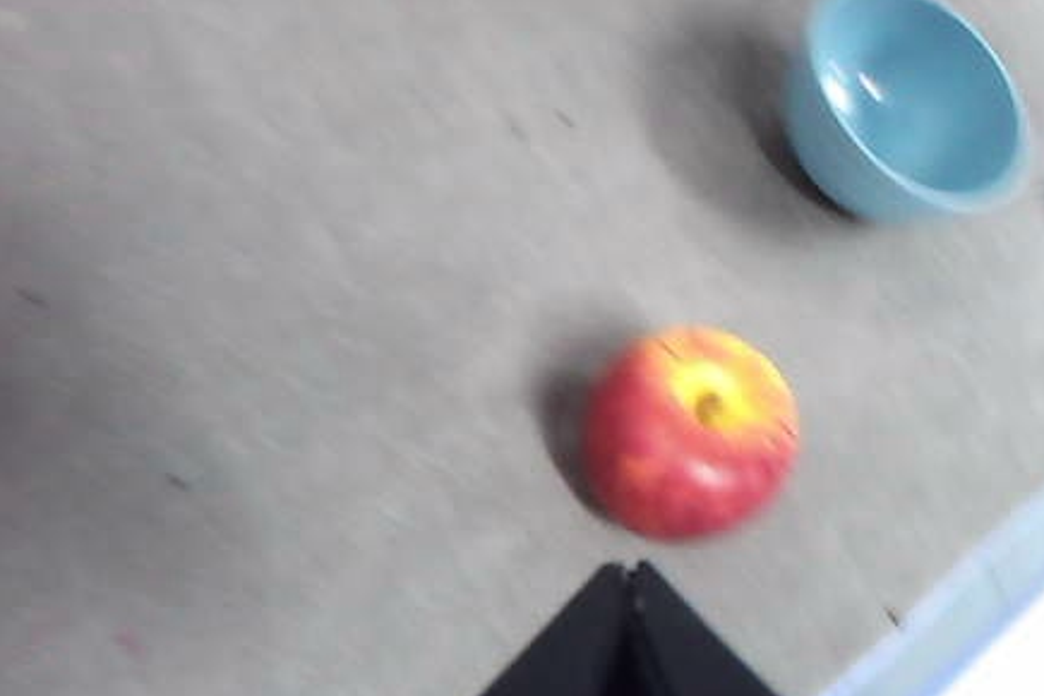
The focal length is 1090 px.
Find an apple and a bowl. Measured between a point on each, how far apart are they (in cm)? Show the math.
Apple: at (692, 430), depth ≈ 38.2 cm
Bowl: at (913, 94), depth ≈ 54.5 cm
Difference in the image plane ≈ 20.0 cm
Depth difference = 54.5 − 38.2 = 16.3 cm
Total distance = √(difference in the image plane² + depth difference²) = √(20.0² + 16.3²) = 25.8 cm
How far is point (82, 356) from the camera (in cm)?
34.0
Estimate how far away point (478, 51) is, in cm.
45.6
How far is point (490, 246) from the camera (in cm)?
42.3
